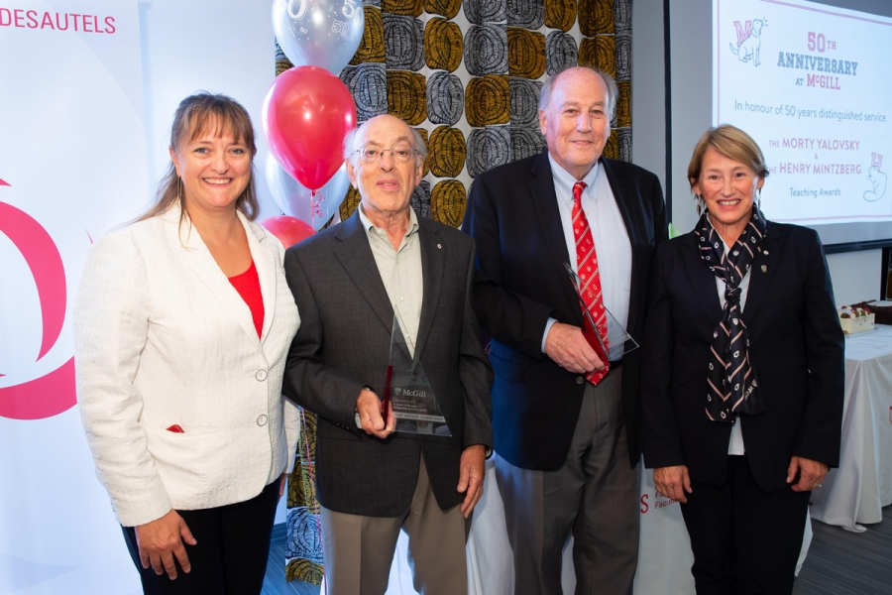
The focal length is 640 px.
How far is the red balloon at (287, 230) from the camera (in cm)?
261.7
